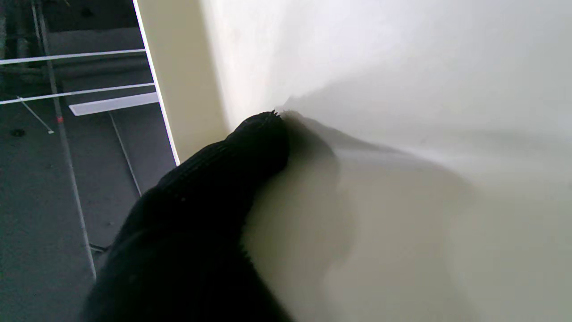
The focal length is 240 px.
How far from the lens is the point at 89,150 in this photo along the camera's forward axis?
229.1 cm

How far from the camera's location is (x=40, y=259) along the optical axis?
6.365 ft

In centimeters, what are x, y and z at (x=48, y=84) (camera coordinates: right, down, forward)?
(-217.4, -74.8, 226.4)

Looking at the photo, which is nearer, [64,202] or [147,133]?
[64,202]

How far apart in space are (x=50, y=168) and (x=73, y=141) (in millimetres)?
306

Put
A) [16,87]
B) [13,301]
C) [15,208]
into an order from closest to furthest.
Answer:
[13,301] < [15,208] < [16,87]

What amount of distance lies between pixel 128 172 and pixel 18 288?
1.17 meters

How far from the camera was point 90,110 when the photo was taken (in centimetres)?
229.5

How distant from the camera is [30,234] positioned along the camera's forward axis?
1.96m

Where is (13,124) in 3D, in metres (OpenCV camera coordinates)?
(-2.350, -0.350, 2.106)

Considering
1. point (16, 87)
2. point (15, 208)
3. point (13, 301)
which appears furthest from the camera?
point (16, 87)

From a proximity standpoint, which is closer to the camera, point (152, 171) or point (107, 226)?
point (107, 226)

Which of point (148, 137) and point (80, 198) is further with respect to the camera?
point (148, 137)

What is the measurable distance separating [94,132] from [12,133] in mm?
597

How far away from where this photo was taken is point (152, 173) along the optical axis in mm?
2487

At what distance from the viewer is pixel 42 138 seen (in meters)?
2.16

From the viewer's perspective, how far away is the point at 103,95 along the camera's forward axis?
2.32 meters

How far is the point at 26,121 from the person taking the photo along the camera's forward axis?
2.15 meters

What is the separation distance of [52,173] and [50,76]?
3.055 ft

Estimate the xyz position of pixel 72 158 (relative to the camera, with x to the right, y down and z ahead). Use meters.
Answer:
(-1.902, -0.057, 2.217)

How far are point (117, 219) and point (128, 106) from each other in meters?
1.13

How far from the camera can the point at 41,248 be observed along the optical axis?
1956 millimetres

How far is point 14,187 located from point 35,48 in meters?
1.33
